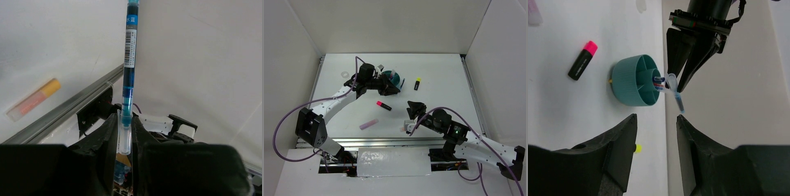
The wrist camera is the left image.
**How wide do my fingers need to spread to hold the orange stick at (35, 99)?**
roughly 1.0 inches

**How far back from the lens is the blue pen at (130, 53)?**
roughly 5.1 inches

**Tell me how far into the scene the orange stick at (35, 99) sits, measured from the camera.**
roughly 12.7 inches

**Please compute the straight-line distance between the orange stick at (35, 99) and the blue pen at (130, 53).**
roughly 10.8 inches

